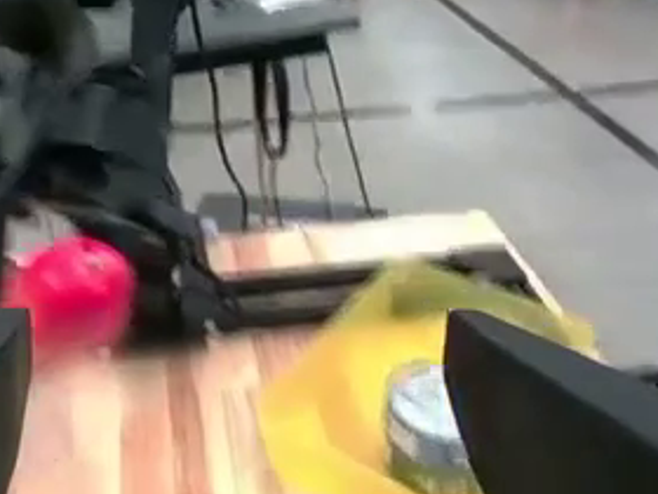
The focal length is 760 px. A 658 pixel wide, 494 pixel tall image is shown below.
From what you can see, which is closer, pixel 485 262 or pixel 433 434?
pixel 433 434

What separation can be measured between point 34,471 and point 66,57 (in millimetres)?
374

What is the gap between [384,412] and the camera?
70.4cm

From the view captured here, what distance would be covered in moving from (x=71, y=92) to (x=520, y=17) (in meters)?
4.24

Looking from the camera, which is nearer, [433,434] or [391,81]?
[433,434]

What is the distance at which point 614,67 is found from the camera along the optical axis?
3741 millimetres

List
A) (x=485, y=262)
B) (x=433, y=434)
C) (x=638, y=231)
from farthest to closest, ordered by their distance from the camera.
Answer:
(x=638, y=231)
(x=485, y=262)
(x=433, y=434)

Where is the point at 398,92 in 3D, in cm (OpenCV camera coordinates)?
(28.9, -67.8, 346.6)

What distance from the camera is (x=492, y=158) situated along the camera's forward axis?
117.52 inches

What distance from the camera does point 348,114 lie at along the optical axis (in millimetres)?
3277

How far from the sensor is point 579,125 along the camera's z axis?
3225mm

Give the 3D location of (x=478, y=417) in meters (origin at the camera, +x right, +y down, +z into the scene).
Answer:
(0.018, 0.021, 0.104)

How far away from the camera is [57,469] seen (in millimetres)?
621

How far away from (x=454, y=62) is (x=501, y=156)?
96.3cm

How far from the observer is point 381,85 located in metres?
3.54

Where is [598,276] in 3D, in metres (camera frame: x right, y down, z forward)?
(0.752, 0.080, 2.407)

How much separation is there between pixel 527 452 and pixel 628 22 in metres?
4.58

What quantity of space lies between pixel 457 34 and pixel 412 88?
2.547 ft

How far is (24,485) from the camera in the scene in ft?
1.98

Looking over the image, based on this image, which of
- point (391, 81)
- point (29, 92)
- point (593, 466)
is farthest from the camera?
point (391, 81)

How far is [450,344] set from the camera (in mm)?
113

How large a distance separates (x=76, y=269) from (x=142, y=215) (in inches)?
4.27

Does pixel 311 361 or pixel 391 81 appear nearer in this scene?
pixel 311 361
